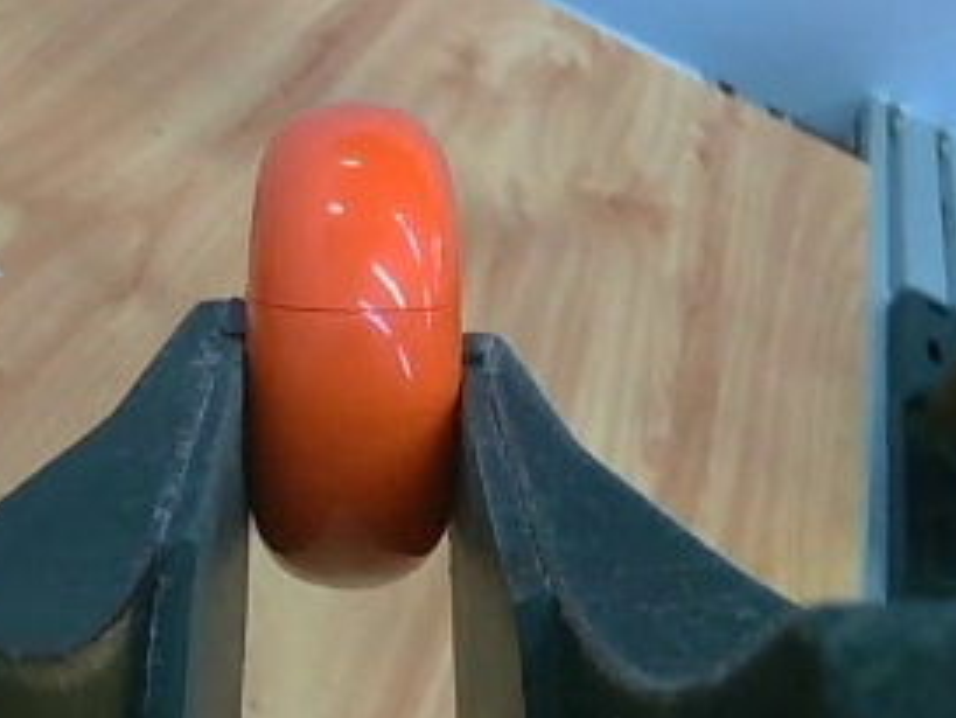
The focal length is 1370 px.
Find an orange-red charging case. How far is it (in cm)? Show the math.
Location: (351, 218)
Endpoints: (355, 103), (355, 583)
Size in the image = 583 - 103 = 480 px
True size ≈ 4.5 cm
Distance = focal length * true size / size in the image = 1370 * 4.5 / 480 = 12.8 cm
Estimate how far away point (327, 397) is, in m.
0.118
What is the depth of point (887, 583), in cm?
44.5
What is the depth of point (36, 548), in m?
0.082
